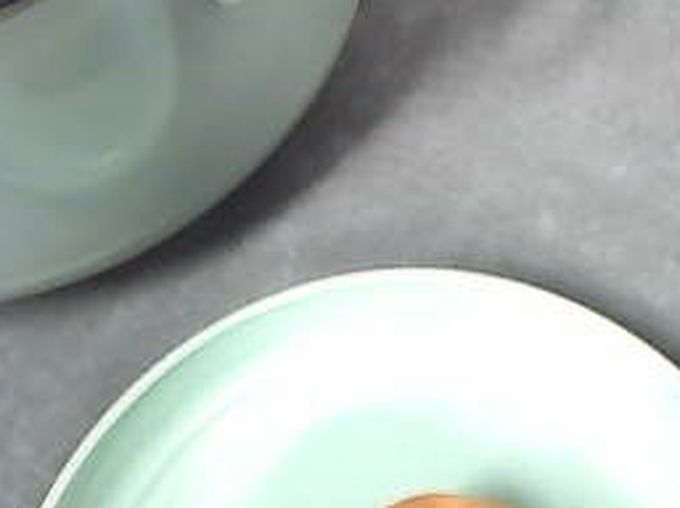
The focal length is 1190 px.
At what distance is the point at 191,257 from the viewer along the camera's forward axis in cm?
37.4

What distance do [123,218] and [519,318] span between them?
111 millimetres

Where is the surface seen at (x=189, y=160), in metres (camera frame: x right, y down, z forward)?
(-0.041, -0.026, 0.325)

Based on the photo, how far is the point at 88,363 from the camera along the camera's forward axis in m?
0.366

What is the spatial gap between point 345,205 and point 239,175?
4.1 cm

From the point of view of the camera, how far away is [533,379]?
329 mm

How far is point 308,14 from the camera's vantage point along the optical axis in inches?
12.79

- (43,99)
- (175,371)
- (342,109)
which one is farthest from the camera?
(342,109)

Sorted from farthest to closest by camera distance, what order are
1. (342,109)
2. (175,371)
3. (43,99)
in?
(342,109) → (175,371) → (43,99)

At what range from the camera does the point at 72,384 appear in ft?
1.193

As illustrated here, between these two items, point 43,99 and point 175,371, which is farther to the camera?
point 175,371

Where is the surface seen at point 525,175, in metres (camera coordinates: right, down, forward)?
(0.057, -0.024, 0.366)

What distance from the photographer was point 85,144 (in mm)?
298

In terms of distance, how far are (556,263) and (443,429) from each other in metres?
0.061

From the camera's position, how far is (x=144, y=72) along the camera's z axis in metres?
0.291

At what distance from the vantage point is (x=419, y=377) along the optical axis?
1.107 ft

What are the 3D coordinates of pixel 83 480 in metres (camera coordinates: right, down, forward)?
(-0.067, 0.058, 0.324)

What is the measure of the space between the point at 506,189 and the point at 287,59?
0.272 feet

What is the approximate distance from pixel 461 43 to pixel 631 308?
10.5 cm

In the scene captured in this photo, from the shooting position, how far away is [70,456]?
1.164ft

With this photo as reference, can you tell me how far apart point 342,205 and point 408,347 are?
57mm
